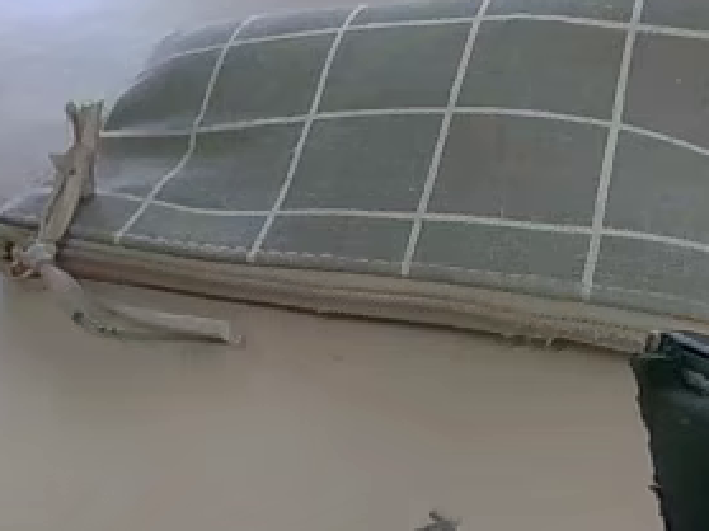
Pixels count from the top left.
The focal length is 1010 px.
the depth at the spot at (379, 372)? Reply in plain English.
The camera is separated from the spot at (379, 372) by 0.223 meters.

the depth at the spot at (491, 1)? Reply in plain English.
The camera is separated from the spot at (491, 1) by 0.277 meters.

the depth at the spot at (8, 186)? Reply in plain English.
The camera is separated from the spot at (8, 186) by 0.302 meters.

the depth at the spot at (85, 168)? Reply in plain English.
The camera is separated from the spot at (85, 168) by 0.279 meters.

